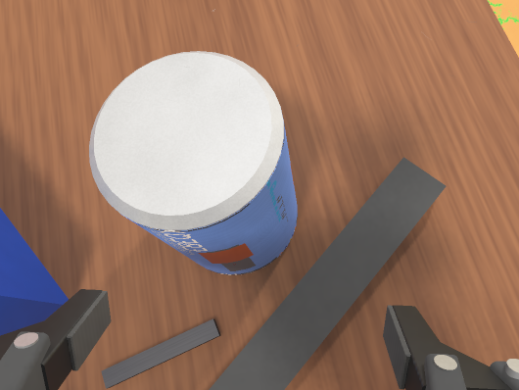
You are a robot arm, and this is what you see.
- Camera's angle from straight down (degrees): 21
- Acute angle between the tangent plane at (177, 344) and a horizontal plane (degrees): 0
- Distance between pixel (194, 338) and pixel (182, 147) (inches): 4.9
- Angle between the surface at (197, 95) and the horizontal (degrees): 0
